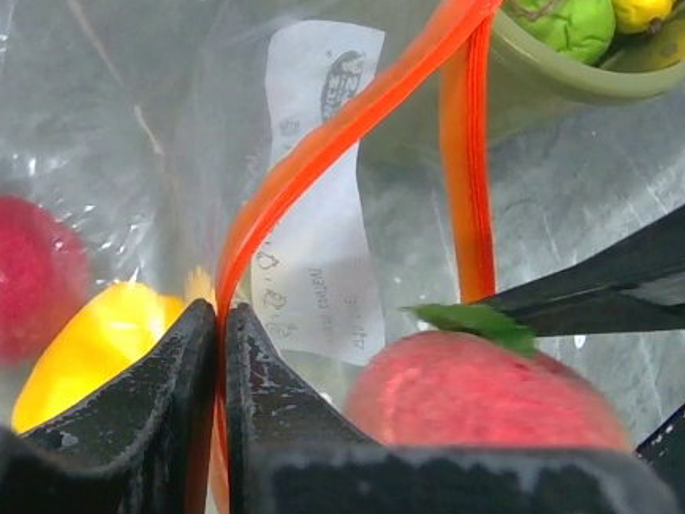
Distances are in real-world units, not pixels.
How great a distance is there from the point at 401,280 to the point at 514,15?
0.156 m

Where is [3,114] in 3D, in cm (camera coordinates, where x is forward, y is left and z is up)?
(32.6, 17.3, 7.3)

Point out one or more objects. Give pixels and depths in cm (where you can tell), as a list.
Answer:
- clear zip-top bag [103, 87]
- yellow fruit [92, 345]: 26.3 cm
- red-orange zipper [340, 127]

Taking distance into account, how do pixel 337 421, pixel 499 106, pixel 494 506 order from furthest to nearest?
pixel 499 106, pixel 337 421, pixel 494 506

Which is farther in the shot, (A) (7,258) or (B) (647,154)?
(B) (647,154)

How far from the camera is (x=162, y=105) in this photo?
1.185 feet

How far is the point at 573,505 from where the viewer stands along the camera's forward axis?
35 millimetres

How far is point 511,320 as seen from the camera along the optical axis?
6.78 inches

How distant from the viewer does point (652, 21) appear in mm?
380

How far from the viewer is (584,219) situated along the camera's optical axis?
462mm

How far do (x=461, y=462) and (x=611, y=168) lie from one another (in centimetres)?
48.1

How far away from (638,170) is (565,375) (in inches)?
14.29

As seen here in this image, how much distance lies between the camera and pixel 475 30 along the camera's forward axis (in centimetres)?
14.7

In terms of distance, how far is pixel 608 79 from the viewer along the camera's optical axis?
255 mm

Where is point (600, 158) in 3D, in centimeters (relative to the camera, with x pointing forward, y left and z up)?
(47.7, -16.9, 6.6)

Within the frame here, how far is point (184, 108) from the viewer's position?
36.6cm

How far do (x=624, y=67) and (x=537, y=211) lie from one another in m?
0.106

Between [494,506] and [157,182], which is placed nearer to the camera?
[494,506]
